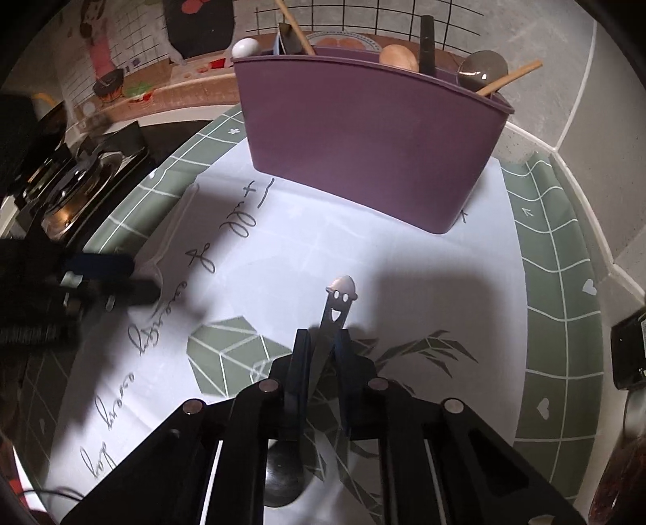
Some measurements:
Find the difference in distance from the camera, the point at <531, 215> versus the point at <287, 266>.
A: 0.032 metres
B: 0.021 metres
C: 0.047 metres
A
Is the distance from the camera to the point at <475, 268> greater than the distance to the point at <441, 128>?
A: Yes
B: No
A
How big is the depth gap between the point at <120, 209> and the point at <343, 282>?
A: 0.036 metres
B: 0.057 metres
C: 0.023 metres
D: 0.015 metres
A
